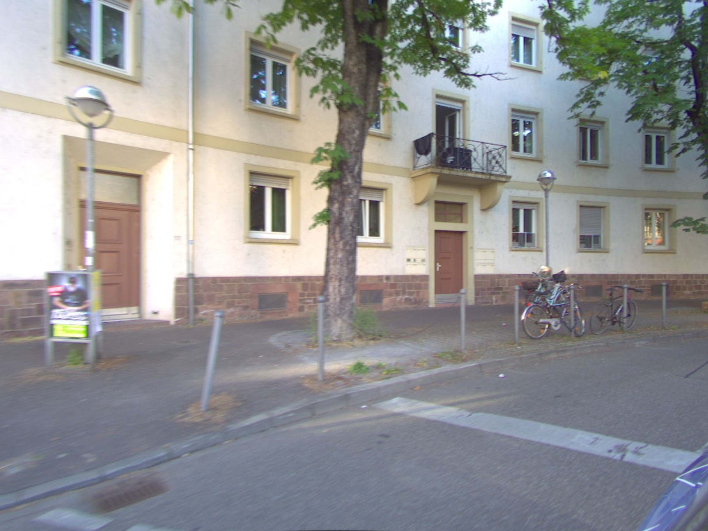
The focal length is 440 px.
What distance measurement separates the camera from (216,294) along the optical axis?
31.7ft

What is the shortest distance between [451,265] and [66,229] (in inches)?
412

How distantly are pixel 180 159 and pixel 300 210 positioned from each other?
3105mm

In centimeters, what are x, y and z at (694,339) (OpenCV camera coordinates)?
(688, 144, 917)

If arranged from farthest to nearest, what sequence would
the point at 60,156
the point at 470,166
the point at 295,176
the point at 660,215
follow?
the point at 660,215 > the point at 470,166 > the point at 295,176 > the point at 60,156

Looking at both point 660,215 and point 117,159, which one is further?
point 660,215

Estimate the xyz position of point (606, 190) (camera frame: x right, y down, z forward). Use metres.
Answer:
(9.20, -2.64, 16.39)

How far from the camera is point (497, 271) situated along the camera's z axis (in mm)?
14659

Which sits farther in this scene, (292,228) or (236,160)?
(292,228)

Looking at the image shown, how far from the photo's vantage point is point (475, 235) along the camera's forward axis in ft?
47.0

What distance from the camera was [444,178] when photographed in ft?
44.7

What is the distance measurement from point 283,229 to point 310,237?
761mm

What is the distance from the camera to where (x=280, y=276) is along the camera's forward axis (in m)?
10.7

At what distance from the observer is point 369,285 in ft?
40.2

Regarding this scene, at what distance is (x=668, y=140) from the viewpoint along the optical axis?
17322 mm

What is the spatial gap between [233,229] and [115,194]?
2.52m

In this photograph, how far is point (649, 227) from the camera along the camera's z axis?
17.6 meters

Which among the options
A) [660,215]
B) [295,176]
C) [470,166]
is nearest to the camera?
[295,176]

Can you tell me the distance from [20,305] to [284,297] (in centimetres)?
533

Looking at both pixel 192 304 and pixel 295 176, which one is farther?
pixel 295 176

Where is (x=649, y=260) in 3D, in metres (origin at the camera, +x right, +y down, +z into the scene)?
(11.04, -0.19, 16.91)

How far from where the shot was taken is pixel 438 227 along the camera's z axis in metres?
13.7

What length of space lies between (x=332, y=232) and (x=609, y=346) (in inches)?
221
